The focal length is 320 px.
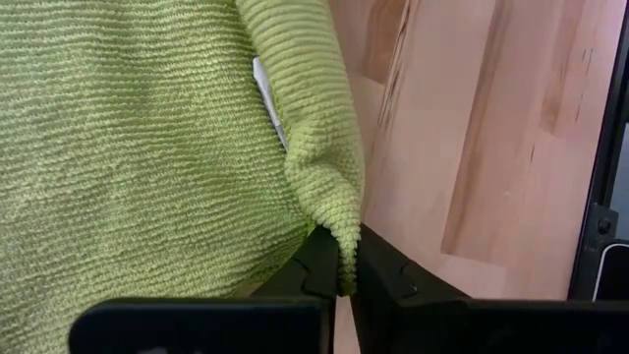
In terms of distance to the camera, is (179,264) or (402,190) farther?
(402,190)

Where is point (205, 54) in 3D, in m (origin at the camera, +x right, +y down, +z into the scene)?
(-0.032, -0.036, 0.092)

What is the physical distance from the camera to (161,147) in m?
0.09

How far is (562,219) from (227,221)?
164mm

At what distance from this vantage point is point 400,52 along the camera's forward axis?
11.6 centimetres

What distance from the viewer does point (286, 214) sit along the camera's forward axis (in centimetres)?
10.2

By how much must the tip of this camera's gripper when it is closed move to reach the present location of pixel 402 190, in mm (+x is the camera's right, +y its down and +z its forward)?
(22, -15, 11)

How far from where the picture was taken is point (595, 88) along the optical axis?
16.3cm

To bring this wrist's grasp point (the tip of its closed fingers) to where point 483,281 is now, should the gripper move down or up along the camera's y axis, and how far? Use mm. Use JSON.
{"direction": "down", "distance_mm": 26}

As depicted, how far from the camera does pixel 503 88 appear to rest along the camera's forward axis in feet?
0.45

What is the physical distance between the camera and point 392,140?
117 mm

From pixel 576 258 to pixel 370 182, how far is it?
5.27 inches

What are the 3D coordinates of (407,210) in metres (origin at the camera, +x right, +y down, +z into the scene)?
(0.035, 0.012, 0.122)

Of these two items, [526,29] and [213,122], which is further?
[526,29]

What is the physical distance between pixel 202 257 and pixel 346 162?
5.2 centimetres

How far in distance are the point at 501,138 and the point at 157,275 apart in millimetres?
143

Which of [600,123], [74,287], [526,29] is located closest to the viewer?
[74,287]

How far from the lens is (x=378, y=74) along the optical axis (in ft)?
0.37

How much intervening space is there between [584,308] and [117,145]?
0.10m

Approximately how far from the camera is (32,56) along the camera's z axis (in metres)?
0.08

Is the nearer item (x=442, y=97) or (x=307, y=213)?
(x=307, y=213)

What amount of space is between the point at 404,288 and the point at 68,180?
0.277 ft

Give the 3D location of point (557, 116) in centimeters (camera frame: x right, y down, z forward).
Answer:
(11.7, -3.1, 15.3)

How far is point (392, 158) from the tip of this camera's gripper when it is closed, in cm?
3.3

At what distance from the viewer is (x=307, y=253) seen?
0.08 meters

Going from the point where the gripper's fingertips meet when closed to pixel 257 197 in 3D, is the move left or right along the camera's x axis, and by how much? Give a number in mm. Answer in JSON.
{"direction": "left", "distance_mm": 29}

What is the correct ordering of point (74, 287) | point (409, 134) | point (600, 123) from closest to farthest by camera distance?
1. point (74, 287)
2. point (409, 134)
3. point (600, 123)
